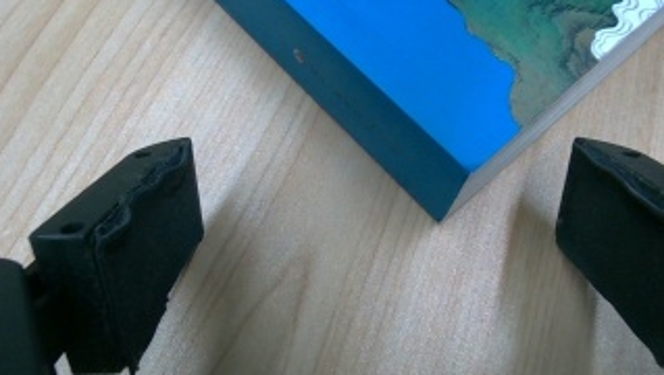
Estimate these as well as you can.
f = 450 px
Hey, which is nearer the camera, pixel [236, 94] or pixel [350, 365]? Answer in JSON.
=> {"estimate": "pixel [350, 365]"}
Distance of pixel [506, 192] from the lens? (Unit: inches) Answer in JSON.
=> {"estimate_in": 4.1}
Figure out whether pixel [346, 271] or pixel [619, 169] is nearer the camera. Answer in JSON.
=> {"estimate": "pixel [619, 169]"}
